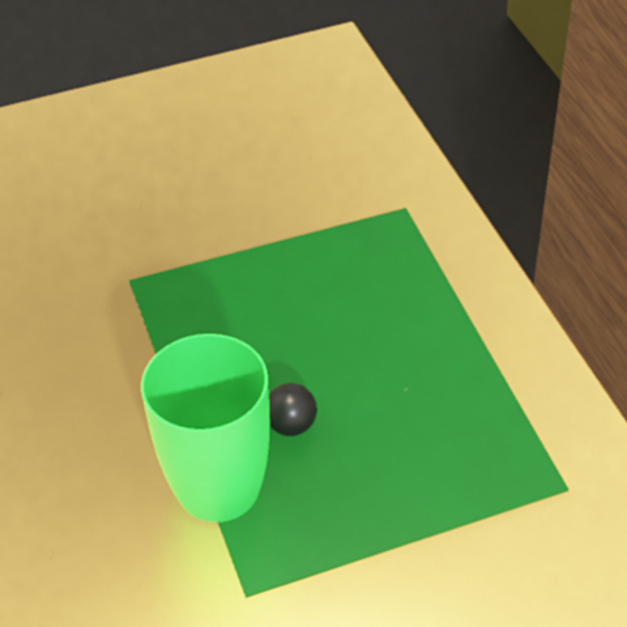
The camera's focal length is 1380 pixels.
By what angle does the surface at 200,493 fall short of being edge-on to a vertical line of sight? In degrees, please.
7°
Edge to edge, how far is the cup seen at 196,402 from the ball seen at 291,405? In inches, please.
0.9 inches
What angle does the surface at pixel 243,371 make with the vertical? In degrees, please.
1°
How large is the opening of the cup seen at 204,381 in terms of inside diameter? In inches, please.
3.2 inches
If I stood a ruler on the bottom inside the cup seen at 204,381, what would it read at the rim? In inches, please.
4.7 inches
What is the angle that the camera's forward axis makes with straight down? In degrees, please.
42°
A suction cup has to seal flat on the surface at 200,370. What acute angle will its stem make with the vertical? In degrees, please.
88°
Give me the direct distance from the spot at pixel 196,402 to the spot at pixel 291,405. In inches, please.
2.8 inches
